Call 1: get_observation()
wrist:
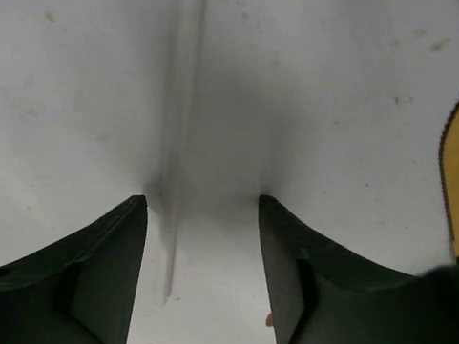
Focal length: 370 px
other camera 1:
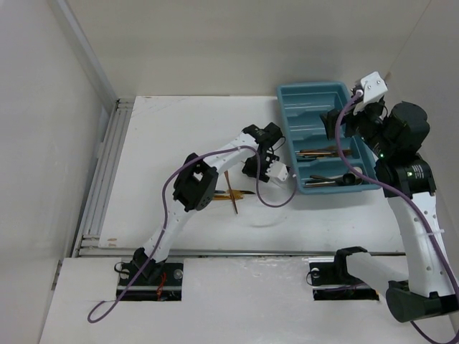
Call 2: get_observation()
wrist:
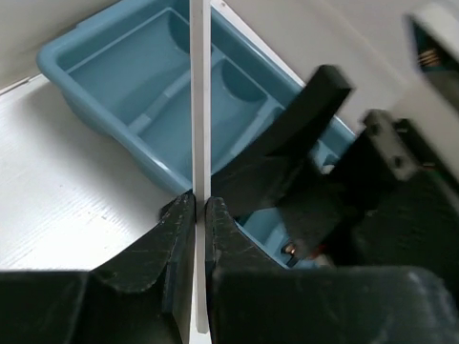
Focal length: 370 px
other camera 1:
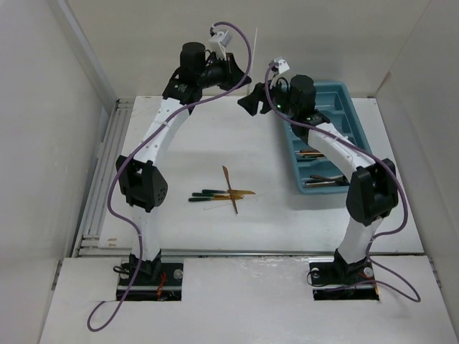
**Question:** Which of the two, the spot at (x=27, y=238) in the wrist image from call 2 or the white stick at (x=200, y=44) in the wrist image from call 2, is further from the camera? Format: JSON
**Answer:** {"value": "spot at (x=27, y=238) in the wrist image from call 2"}

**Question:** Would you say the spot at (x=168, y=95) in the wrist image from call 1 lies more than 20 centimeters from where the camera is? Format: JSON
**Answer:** {"value": false}

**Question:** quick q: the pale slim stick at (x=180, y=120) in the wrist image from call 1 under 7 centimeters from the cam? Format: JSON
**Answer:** {"value": false}

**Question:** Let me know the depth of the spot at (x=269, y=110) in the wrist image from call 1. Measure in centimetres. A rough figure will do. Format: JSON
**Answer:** {"value_cm": 12}

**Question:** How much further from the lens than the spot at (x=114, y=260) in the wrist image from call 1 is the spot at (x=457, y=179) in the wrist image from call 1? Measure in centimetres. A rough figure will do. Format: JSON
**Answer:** {"value_cm": 3}

